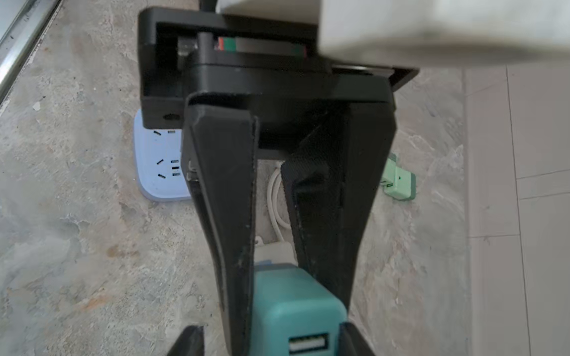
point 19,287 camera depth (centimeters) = 28.3
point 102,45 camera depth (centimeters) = 35.5
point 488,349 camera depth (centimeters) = 58.3
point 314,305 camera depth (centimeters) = 9.5
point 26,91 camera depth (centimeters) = 30.7
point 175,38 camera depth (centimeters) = 10.2
